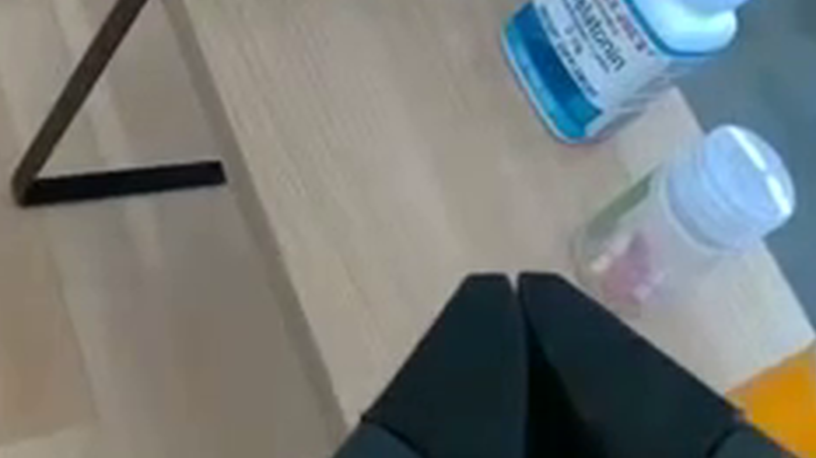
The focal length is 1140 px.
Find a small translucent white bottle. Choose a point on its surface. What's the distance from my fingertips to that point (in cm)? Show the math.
Where the fingertips would meet: pixel (498, 343), depth ≈ 10.9 cm
Small translucent white bottle: pixel (705, 208), depth ≈ 31.3 cm
Forward = object depth - fingertip depth = 31.3 - 10.9 = 20.4 cm
Right of the fingertips ≈ 7.7 cm
Down from the fingertips ≈ -0.2 cm
Total distance = sqrt(forward^2 + right^2 + down^2) = sqrt(20.4^2 + 7.7^2 + (-0.2)^2) = 21.8 cm
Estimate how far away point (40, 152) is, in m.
0.41
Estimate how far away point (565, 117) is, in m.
0.38
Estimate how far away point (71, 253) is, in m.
0.43
